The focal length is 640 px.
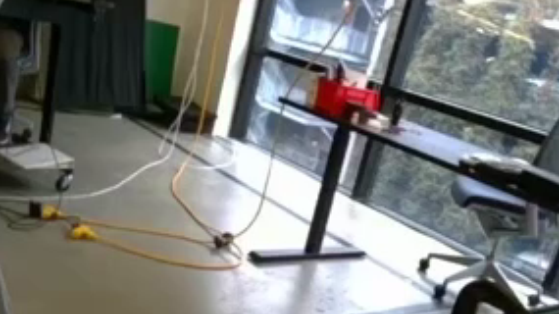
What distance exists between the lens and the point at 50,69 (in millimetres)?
3365

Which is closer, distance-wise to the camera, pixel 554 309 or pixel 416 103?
pixel 554 309

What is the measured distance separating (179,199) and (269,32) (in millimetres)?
2089

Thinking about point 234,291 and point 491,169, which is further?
point 234,291

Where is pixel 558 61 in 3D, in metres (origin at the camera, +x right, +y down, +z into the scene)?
(1.535, -0.519, 3.499)

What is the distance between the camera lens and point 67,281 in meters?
2.313

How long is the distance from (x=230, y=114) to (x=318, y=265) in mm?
2342

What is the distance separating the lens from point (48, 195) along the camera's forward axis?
3104 mm

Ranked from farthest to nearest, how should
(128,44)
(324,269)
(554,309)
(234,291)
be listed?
(128,44) > (324,269) > (234,291) > (554,309)

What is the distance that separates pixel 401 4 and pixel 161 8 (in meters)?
1.842

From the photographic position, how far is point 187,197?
359.7 cm

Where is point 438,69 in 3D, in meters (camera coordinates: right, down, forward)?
(1.013, -0.545, 4.085)

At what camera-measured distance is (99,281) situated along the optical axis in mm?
2370

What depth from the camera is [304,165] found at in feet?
14.702

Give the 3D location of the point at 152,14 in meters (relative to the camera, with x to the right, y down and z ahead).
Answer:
(-0.948, -1.049, 5.011)

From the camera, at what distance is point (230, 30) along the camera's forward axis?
5.123 m

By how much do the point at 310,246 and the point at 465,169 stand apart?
1.366 metres

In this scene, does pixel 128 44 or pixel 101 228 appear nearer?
pixel 101 228

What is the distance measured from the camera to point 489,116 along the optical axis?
378.4cm

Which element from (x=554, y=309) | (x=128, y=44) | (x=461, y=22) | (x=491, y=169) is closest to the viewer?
(x=554, y=309)

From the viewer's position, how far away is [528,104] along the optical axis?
3612mm

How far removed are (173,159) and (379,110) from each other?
73.59 inches

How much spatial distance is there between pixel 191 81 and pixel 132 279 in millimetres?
2887
